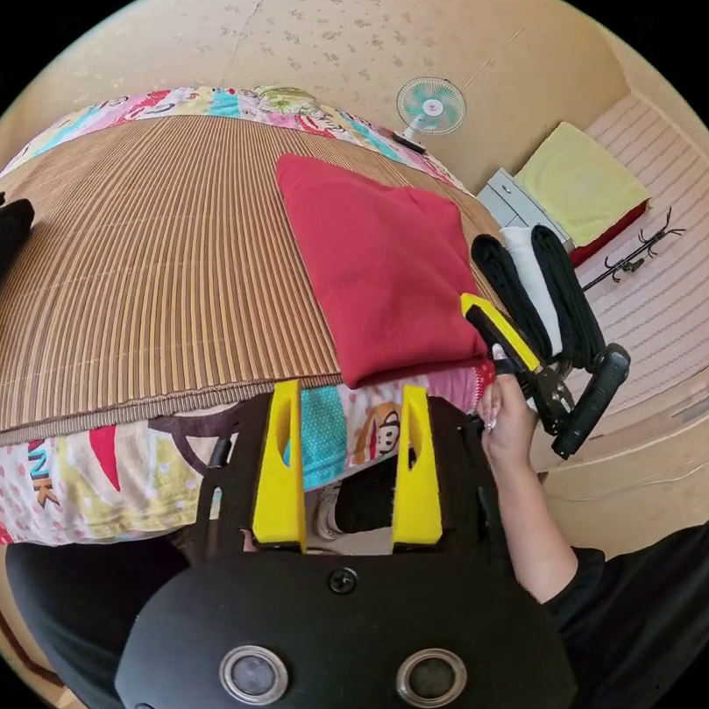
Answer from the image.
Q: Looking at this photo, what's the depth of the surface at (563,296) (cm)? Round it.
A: 47 centimeters.
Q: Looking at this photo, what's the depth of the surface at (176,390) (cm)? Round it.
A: 16 centimeters.
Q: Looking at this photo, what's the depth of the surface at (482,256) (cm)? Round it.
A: 55 centimeters.
